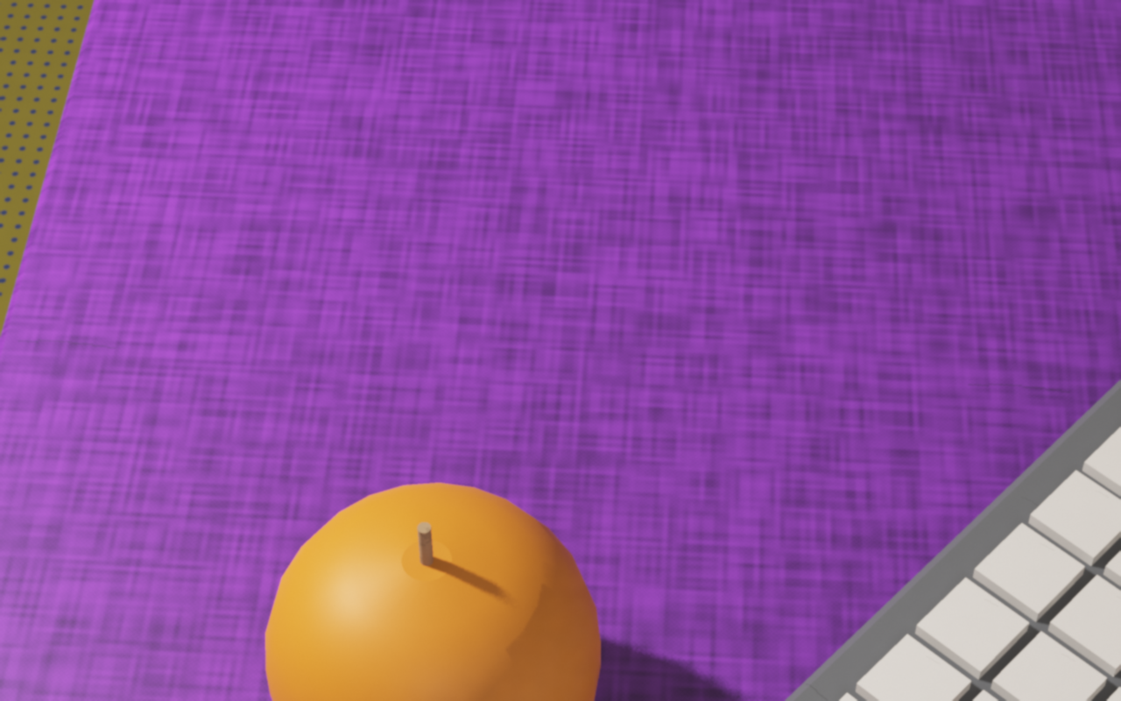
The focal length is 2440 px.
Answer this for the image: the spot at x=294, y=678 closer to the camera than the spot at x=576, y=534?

Yes.

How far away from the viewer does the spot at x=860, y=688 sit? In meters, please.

0.482 meters.

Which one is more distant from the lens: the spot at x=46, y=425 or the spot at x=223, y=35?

The spot at x=223, y=35.

